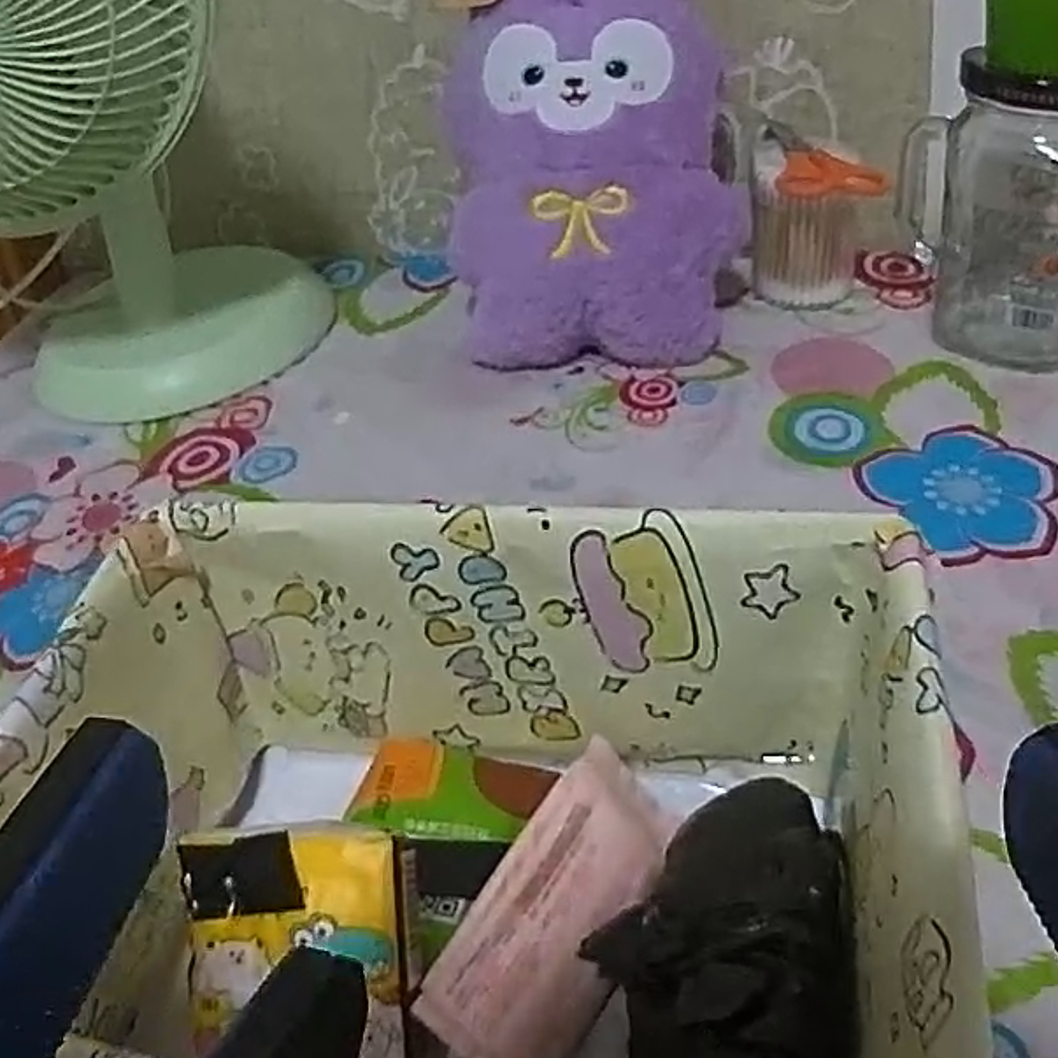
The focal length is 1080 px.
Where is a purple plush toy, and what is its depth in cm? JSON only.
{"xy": [593, 162], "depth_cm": 47.8}
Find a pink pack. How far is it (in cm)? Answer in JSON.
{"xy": [541, 899], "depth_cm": 23.0}
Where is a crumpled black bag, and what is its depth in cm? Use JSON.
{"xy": [751, 951], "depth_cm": 20.3}
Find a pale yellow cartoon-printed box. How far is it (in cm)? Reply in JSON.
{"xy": [576, 618], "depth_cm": 26.2}
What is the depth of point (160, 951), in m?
0.222
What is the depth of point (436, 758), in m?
0.272
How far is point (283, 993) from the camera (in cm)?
9.7
